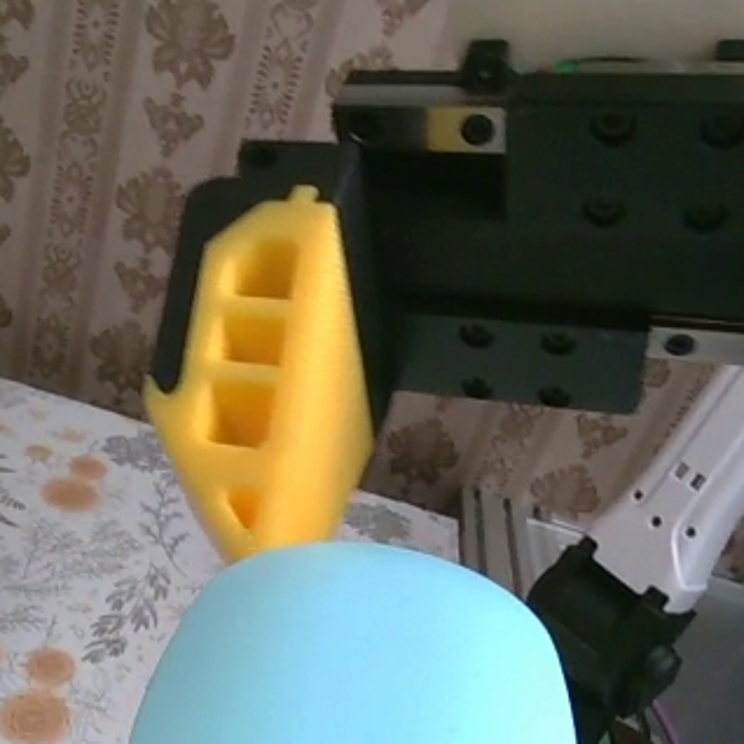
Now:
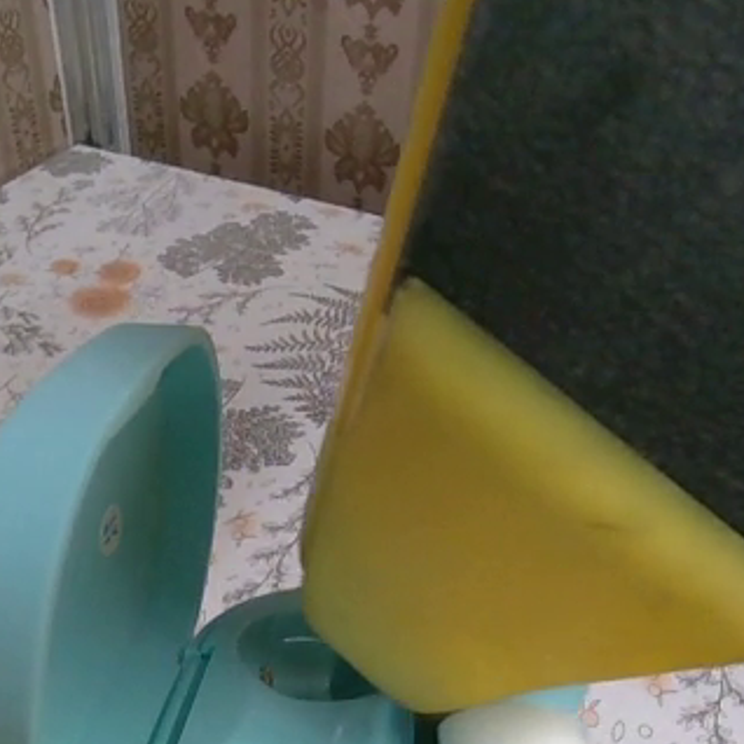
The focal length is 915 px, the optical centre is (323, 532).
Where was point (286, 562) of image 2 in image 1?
out of view
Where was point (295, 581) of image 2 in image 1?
out of view
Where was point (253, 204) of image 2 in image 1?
out of view
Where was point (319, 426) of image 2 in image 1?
out of view
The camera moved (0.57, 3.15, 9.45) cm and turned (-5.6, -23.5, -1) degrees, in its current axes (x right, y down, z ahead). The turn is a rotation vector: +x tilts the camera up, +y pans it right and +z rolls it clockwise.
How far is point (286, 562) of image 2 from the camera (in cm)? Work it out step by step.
Match in image 1: out of view, so can't triangulate
Estimated depth ≈ 43.3 cm
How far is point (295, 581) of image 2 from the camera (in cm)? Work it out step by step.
Match in image 1: out of view, so can't triangulate
Estimated depth ≈ 42.4 cm
